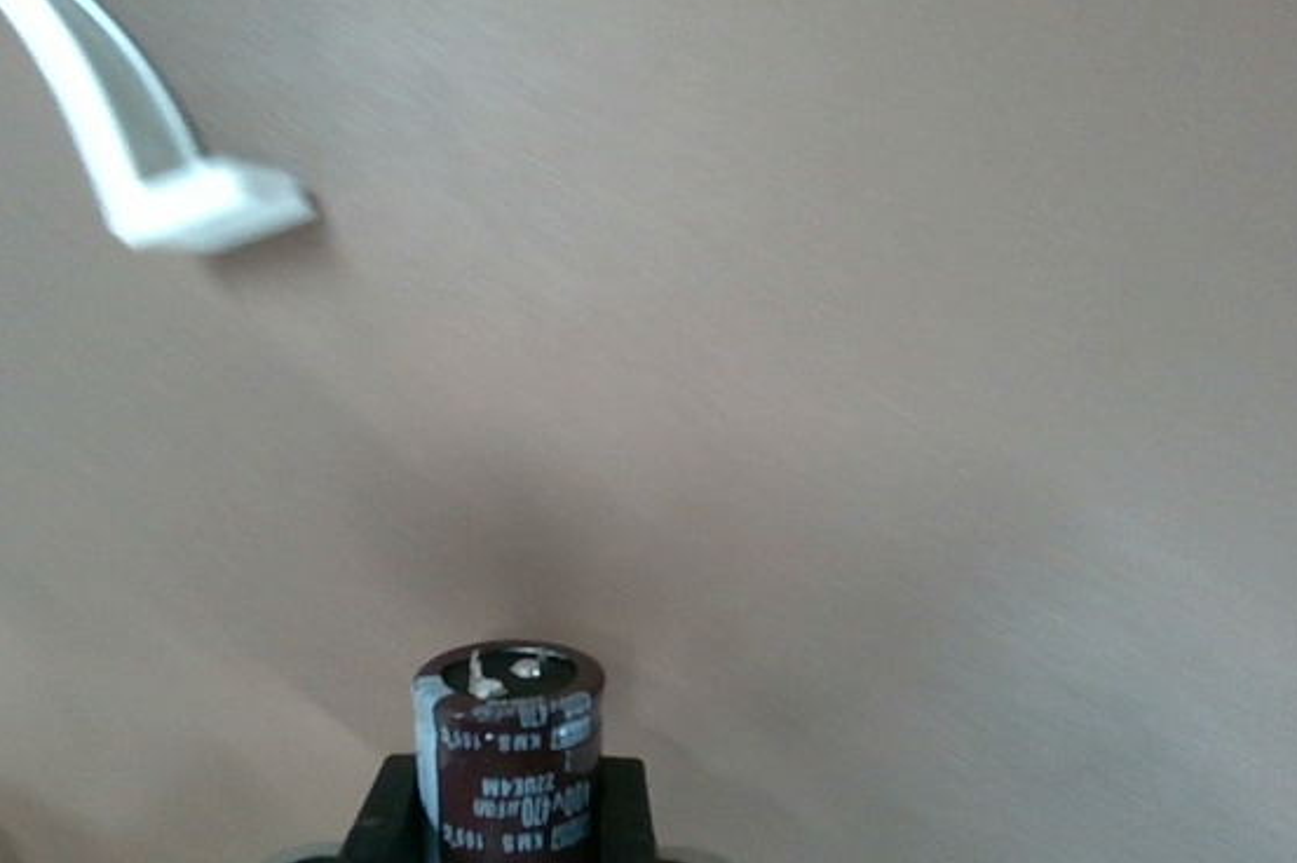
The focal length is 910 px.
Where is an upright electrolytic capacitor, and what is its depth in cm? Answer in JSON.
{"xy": [512, 746], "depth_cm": 13.1}
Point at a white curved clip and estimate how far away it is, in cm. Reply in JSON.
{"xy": [118, 127], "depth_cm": 15.0}
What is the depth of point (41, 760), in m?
0.20
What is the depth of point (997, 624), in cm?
17.5
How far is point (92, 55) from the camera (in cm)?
15.3
